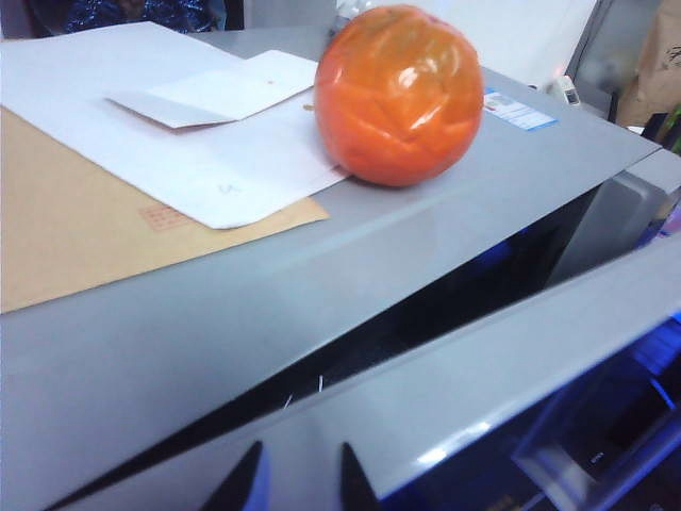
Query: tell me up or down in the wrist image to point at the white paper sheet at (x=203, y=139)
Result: up
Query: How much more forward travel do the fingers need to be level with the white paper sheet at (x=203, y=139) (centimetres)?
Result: 16.4 cm
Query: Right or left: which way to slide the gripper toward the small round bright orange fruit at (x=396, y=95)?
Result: right
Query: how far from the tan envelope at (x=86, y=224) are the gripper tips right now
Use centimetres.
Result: 12.3 cm
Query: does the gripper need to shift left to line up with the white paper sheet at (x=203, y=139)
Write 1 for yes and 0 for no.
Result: 1
